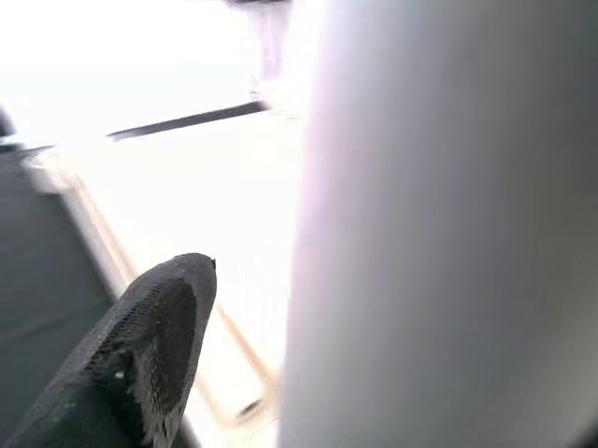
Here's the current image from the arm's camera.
1. In this image, is point (38,332) over 500 mm away from the camera? Answer yes or no.
no
2. In this image, is point (508,170) over 30 mm away from the camera? Answer yes or no.
yes
3. In this image, is point (497,270) over 30 mm away from the camera? Answer yes or no.
yes
4. In this image, is point (386,195) over 120 mm away from the camera? Answer yes or no.
no
5. In this image, is point (166,345) over 120 mm away from the camera? Answer yes or no.
no
